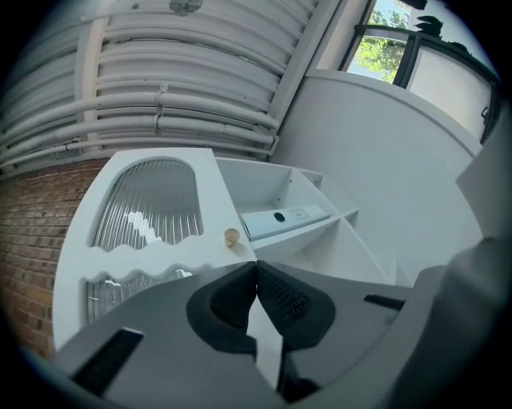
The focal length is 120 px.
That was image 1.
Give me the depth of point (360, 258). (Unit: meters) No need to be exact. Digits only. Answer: 0.34
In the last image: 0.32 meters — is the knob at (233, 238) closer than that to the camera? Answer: Yes
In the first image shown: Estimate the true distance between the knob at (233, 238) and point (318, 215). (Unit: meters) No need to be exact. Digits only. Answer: 0.28
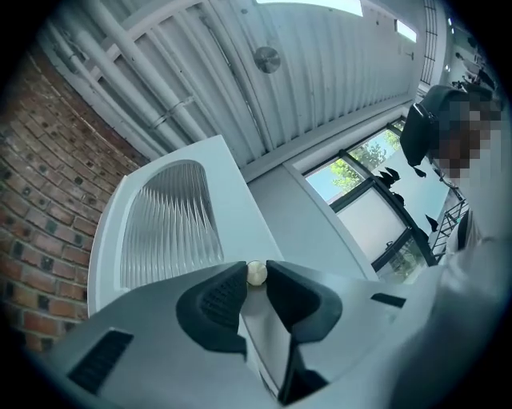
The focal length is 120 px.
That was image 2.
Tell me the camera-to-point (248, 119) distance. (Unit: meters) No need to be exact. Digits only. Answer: 1.26
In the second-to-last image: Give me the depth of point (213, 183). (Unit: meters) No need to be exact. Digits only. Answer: 0.26
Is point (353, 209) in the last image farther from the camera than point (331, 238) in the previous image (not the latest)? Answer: Yes
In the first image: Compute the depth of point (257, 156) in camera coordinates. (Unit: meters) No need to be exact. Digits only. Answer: 1.38
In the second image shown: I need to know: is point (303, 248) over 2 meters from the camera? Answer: No
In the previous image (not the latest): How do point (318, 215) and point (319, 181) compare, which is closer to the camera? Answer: point (318, 215)
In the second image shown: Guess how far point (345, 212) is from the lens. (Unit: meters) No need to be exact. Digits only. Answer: 1.38
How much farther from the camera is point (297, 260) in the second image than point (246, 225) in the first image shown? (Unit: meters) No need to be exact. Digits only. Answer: 0.81
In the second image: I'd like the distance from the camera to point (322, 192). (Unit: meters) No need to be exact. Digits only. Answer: 1.59
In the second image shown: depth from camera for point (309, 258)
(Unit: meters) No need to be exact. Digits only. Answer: 1.02
